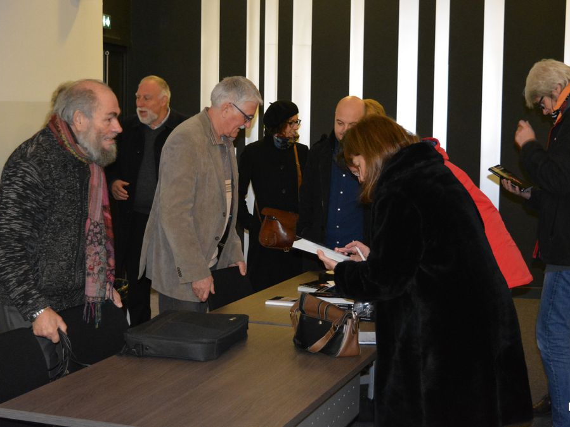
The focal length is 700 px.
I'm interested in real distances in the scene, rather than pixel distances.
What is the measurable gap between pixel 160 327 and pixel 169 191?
89cm

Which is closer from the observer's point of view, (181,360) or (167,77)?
(181,360)

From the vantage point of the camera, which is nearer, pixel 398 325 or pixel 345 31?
pixel 398 325

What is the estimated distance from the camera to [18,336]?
232 centimetres

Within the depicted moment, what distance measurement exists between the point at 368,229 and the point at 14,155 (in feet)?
7.50

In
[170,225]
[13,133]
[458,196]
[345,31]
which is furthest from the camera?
[345,31]

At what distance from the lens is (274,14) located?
296 inches

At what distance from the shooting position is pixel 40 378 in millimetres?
2353

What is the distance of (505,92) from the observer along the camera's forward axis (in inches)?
281

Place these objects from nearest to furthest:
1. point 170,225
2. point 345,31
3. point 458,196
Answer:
point 458,196 → point 170,225 → point 345,31

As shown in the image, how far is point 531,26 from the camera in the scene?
23.1ft

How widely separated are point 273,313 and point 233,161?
0.87 m

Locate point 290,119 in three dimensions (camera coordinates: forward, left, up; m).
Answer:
(5.02, -0.04, 0.68)

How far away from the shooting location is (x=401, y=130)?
8.20 feet

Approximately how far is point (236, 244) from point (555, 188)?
1.65 meters

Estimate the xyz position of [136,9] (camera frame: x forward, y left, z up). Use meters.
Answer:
(7.89, 1.69, 2.31)

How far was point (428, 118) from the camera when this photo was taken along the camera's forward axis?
288 inches

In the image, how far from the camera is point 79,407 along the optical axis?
202 centimetres

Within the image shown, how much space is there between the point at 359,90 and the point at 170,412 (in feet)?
19.4

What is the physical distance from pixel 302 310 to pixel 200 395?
66 cm

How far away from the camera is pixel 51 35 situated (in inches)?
190

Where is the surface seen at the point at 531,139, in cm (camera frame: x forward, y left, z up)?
(373, -131, 40)

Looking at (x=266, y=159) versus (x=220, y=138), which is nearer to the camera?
(x=220, y=138)
